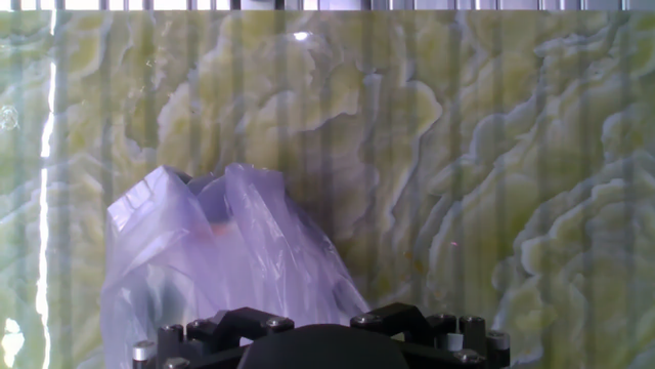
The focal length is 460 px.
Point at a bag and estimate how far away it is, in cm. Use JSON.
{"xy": [217, 247], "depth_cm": 32.4}
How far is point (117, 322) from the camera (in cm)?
27.9
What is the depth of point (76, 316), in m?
0.423
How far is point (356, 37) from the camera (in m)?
0.428
